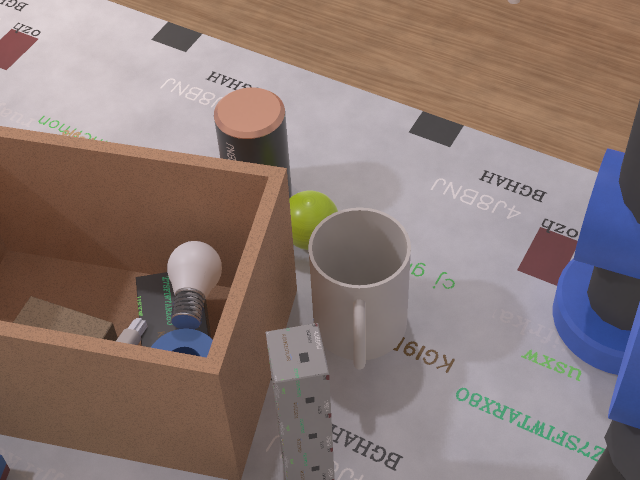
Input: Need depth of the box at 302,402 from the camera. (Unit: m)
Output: 0.752
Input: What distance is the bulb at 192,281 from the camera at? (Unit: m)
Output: 0.889
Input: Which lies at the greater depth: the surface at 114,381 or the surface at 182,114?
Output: surface at 182,114
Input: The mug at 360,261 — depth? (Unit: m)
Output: 0.983
